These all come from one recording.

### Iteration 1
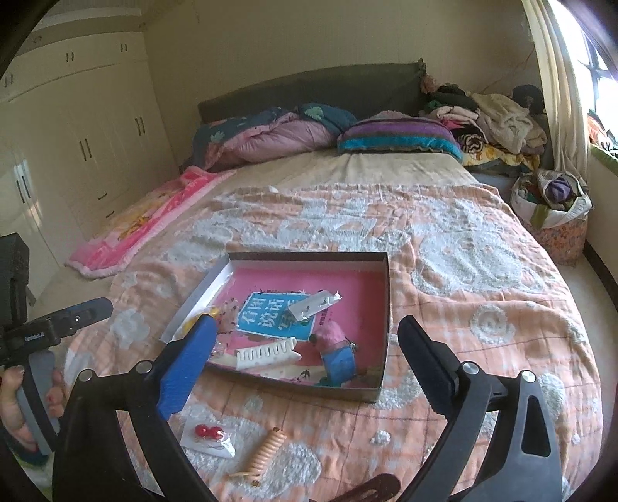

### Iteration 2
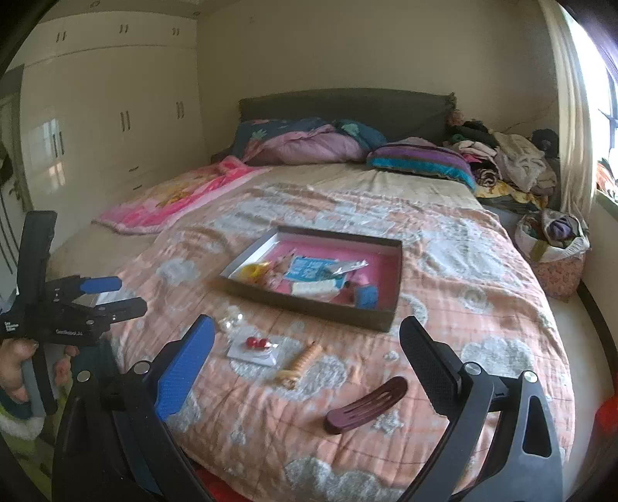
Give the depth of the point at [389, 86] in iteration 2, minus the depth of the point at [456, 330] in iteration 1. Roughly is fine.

1485 millimeters

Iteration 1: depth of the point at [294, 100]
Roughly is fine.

approx. 1745 millimeters

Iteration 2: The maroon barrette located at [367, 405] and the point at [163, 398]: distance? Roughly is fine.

approx. 244 millimeters

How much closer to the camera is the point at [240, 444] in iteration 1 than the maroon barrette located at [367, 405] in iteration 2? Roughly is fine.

37 millimeters

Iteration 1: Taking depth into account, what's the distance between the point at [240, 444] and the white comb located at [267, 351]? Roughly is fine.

approx. 120 millimeters

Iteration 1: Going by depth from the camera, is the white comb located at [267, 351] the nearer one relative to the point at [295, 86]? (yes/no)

yes

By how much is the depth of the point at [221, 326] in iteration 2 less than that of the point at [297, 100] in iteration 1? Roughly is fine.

1402 millimeters

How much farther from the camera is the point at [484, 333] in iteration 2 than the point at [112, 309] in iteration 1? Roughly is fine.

134 millimeters

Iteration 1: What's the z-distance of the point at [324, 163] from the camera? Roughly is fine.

approx. 1024 millimeters

